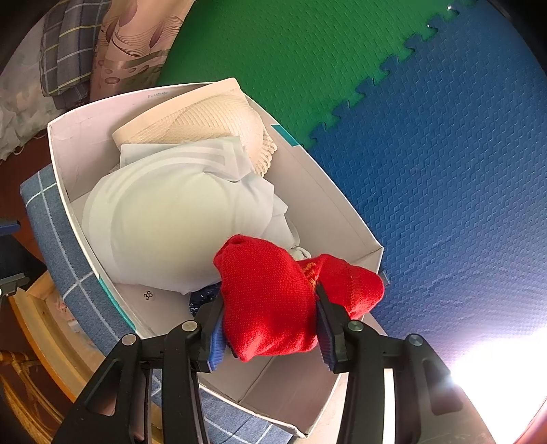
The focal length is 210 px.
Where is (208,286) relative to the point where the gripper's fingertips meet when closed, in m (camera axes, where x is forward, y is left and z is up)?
(0.042, 0.055, -0.010)

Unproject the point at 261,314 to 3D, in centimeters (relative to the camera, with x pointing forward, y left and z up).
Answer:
(8.9, 0.4, -3.7)

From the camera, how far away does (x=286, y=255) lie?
0.109 metres

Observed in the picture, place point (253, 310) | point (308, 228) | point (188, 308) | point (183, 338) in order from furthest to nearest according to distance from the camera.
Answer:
point (308, 228) → point (188, 308) → point (253, 310) → point (183, 338)

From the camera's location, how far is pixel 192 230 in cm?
14.7

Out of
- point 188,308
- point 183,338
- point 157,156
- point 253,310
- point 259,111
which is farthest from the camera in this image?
point 259,111

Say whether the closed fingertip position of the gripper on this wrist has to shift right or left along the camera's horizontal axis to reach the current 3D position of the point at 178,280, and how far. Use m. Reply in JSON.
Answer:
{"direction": "left", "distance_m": 0.073}

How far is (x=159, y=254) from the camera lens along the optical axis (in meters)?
0.137

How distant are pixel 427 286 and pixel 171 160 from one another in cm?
58.9

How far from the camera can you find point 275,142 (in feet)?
0.789

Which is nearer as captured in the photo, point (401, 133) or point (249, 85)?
point (401, 133)

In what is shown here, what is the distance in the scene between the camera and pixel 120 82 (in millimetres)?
336

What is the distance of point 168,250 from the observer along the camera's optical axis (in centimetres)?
13.9

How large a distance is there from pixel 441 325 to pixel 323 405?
599 millimetres

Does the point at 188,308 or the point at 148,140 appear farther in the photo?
the point at 188,308

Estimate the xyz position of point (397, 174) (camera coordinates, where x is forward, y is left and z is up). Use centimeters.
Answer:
(36.6, -25.9, 11.9)

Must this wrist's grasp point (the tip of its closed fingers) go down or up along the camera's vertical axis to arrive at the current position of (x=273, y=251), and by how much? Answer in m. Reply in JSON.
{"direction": "up", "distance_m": 0.026}

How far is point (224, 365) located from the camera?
0.181 metres

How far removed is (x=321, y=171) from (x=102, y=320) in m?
0.286

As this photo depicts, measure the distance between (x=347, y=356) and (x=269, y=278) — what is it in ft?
0.163

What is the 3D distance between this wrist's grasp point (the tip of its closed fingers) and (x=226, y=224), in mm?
65

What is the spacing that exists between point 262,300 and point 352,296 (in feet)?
0.177

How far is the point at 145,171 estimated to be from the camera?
0.138 meters

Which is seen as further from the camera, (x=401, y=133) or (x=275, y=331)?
(x=401, y=133)

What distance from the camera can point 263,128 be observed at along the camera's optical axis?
0.230 meters

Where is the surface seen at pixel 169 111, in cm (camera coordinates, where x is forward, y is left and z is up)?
(15.6, 9.5, 11.2)

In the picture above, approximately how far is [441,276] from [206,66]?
0.828 meters
